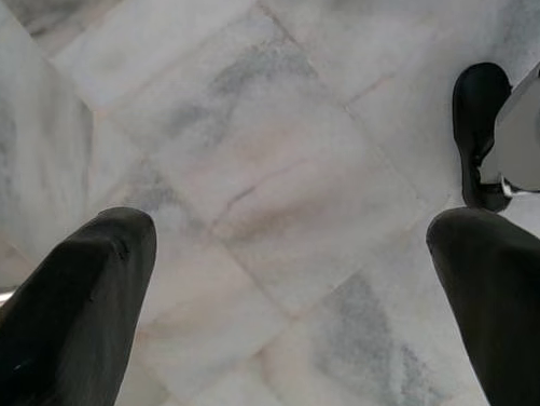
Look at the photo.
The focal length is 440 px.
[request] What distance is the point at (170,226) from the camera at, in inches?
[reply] 27.1 inches.
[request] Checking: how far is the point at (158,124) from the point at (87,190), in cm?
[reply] ~16.3 centimeters
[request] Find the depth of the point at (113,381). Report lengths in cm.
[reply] Close to 7.8 centimeters.
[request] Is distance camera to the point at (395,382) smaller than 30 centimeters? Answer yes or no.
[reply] No.
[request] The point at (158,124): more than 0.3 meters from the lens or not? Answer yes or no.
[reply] Yes.
